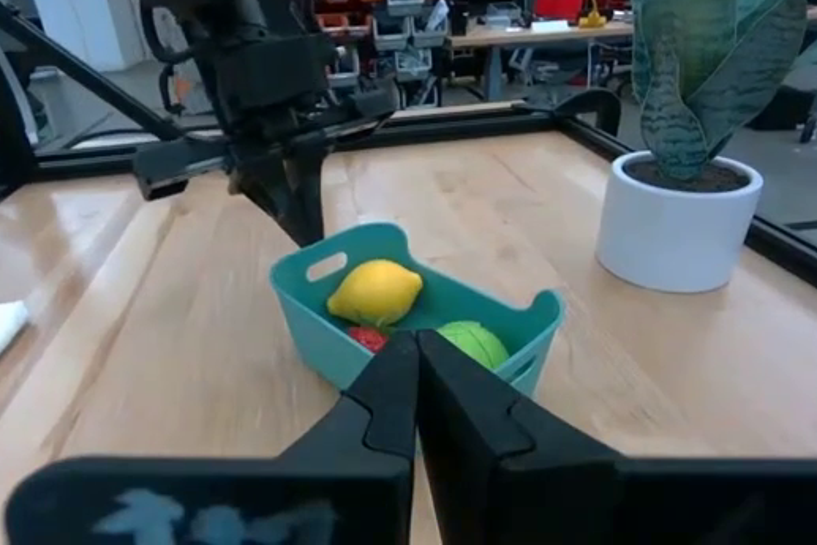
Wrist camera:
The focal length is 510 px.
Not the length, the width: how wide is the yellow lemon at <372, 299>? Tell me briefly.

Width-wise, the yellow lemon at <372, 299> comes in at 4.3 centimeters.

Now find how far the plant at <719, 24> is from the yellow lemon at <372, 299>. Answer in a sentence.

Measured in 3D, the distance from the yellow lemon at <372, 299> to the plant at <719, 24> is 25.0 centimeters.

